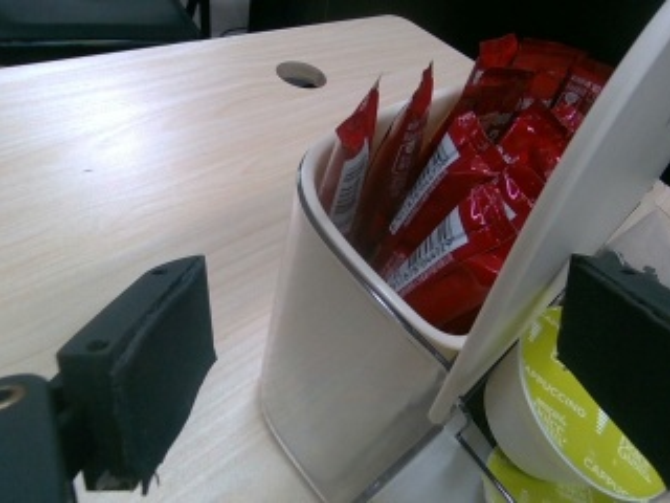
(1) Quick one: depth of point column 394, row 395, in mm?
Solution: 116
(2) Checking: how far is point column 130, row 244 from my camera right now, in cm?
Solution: 26.0
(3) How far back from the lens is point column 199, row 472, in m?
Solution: 0.192
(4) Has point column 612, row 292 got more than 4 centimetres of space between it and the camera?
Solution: yes
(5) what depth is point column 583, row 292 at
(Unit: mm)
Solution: 83
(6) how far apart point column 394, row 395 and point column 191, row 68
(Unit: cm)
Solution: 36.9
